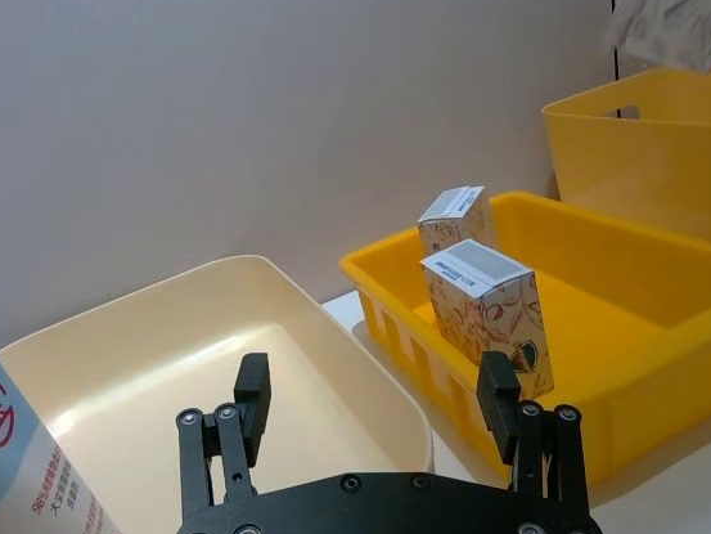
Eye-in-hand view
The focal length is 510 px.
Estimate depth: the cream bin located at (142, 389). ~43.9 cm
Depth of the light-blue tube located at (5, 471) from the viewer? ~19.0 cm
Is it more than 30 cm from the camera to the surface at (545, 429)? No
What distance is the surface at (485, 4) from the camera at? ~48.1 cm
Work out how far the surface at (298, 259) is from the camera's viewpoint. ~49.4 cm
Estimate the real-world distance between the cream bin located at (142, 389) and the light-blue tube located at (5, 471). ~25.6 cm
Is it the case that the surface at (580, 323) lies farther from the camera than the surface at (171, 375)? No
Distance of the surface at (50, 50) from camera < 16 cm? No
